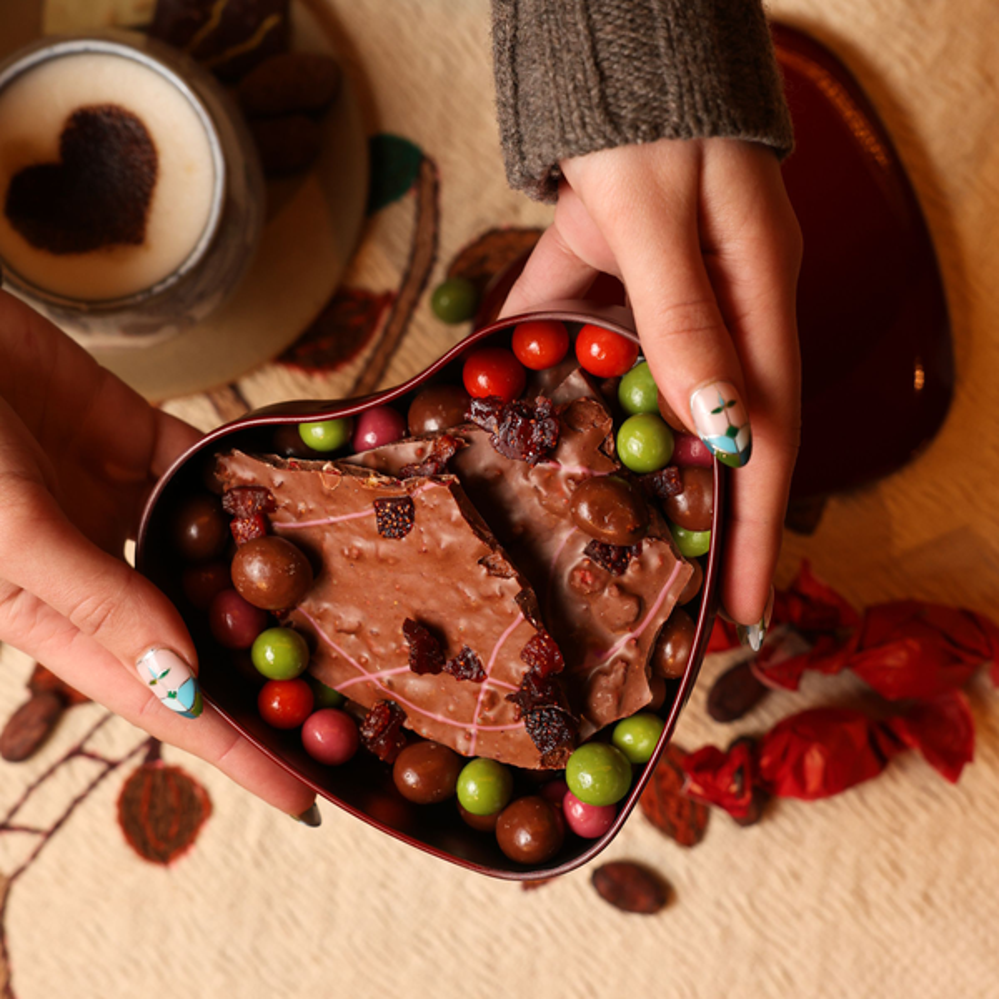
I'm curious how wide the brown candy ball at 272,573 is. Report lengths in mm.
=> Around 18 millimeters
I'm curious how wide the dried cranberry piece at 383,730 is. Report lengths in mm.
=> Around 11 millimeters
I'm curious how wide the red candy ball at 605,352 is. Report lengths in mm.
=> Around 15 millimeters
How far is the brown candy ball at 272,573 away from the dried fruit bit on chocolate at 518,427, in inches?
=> Around 2.8 inches
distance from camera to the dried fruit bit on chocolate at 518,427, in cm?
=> Around 32.7 centimeters
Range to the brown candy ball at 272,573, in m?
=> Around 0.336 meters
